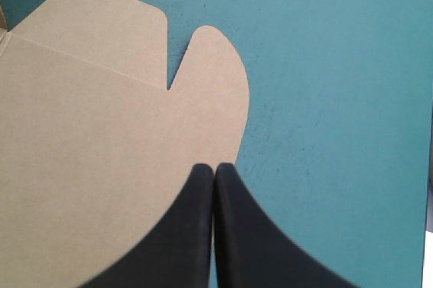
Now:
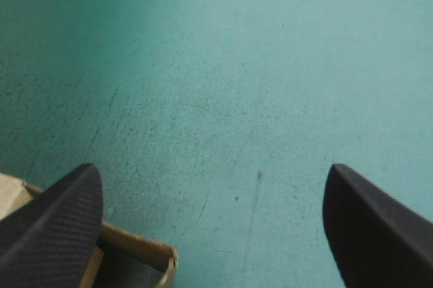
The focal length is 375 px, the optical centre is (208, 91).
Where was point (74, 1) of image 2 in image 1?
out of view
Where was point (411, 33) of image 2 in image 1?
[366, 5]
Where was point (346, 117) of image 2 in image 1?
[293, 73]
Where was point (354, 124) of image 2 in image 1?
[299, 81]
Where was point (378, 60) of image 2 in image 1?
[332, 26]
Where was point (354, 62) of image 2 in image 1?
[310, 24]
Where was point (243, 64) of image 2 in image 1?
[205, 5]
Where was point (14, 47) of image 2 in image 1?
out of view
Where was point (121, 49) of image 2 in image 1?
out of view
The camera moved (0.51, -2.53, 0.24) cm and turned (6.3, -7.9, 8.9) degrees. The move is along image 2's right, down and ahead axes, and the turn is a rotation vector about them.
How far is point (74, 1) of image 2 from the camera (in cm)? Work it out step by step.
Match in image 1: out of view, so can't triangulate
Depth by eye ≈ 51.3 cm
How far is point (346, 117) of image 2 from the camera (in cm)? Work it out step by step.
Match in image 1: (293, 73)
Lens distortion: small
With the camera's turn undone = (293, 73) rotated by (-6.3, 7.9, -8.9) degrees = (348, 97)
Disparity in y = 97 − 117 = -20 px
Pixels from centre = 97 − 91 = 6 px
Depth = (focal length × move down − pixels from centre × move ahead) ÷ disparity = (375 × (-2.53) − 6 × 0.24) ÷ (-20) = (-948.75 − 1.44) ÷ (-20) = -950.19 ÷ (-20) = 47.5 cm
